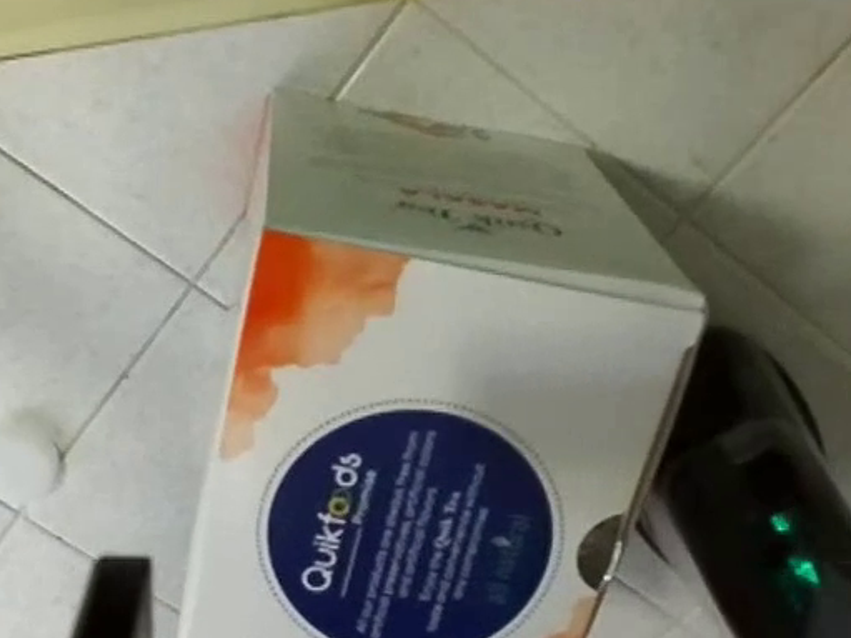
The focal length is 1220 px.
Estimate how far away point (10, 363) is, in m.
0.410
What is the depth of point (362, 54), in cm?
35.6
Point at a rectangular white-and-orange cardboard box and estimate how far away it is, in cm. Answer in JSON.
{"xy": [468, 337], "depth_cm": 25.7}
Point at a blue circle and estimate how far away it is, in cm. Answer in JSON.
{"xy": [408, 503], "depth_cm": 27.4}
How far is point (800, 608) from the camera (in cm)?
30.1
